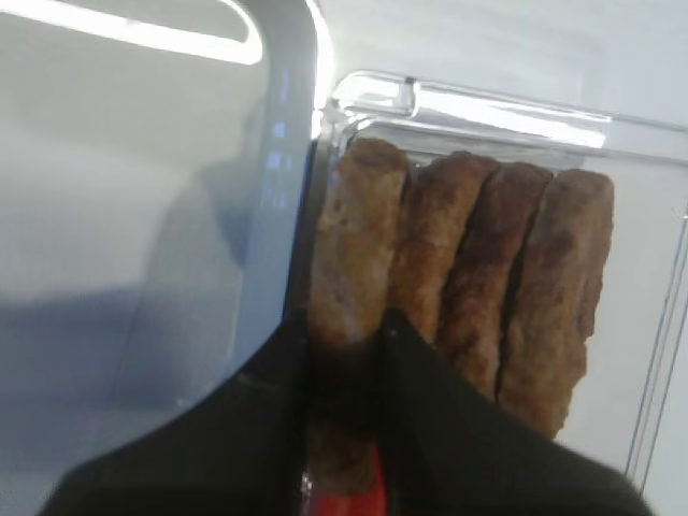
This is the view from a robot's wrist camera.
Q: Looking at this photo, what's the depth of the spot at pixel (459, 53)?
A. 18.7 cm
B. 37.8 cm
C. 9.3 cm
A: A
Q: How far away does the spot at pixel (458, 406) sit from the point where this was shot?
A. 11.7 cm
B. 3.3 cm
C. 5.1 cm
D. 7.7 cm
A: D
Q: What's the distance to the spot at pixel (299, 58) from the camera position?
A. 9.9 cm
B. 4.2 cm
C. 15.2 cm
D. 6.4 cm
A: C
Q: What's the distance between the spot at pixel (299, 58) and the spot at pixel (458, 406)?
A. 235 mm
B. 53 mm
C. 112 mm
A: C
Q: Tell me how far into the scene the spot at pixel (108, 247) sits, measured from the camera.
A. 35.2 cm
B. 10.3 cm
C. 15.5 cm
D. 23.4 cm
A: C
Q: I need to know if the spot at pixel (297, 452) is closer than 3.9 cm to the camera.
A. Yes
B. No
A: B
